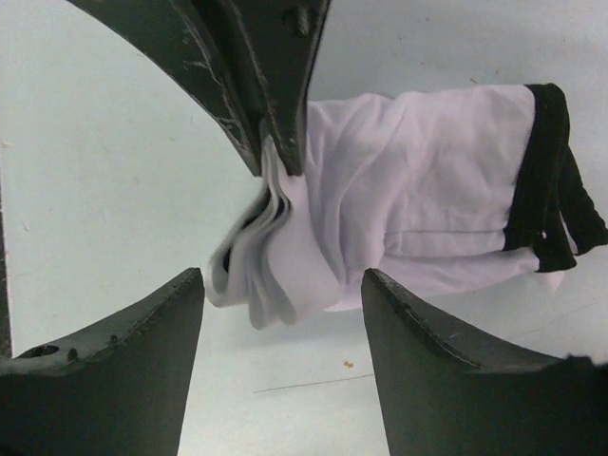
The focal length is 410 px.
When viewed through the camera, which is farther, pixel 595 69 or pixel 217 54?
pixel 595 69

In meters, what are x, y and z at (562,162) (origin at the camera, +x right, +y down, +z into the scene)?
(0.138, -0.035, 0.223)

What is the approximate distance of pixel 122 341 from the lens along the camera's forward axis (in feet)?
0.26

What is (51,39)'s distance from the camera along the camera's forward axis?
144 mm

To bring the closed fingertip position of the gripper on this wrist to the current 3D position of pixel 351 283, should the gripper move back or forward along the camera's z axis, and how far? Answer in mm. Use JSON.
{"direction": "forward", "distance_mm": 33}

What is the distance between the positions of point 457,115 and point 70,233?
0.573 feet

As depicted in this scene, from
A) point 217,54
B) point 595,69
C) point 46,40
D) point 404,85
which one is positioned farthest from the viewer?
point 595,69

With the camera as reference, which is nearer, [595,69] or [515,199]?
[515,199]

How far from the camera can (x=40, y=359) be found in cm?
6.4

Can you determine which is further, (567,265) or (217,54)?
(567,265)

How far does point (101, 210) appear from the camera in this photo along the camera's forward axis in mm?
155

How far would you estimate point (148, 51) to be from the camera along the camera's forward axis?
8.9 cm

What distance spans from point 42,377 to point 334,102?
0.508 ft

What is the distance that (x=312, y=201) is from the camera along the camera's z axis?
174 millimetres

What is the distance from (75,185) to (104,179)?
11 mm

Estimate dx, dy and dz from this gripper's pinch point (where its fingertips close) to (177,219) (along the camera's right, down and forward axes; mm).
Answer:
(-45, -21, 18)

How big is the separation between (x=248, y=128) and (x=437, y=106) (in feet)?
0.35

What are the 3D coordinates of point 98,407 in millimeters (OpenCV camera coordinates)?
(-34, 29, 64)

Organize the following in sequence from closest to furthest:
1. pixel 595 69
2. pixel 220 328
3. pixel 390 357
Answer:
pixel 390 357 → pixel 220 328 → pixel 595 69

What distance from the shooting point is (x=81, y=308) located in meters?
0.15

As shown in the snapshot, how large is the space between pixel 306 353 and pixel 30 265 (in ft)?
0.40

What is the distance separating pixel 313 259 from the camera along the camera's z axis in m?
0.16

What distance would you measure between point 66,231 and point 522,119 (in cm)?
20.9

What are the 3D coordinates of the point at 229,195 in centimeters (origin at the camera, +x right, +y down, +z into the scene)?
(-3.2, -1.4, 17.5)

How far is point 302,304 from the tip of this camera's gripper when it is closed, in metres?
0.02

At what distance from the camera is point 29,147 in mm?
143

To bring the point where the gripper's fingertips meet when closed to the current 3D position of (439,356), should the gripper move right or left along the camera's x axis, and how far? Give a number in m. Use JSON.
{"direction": "right", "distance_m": 0.033}
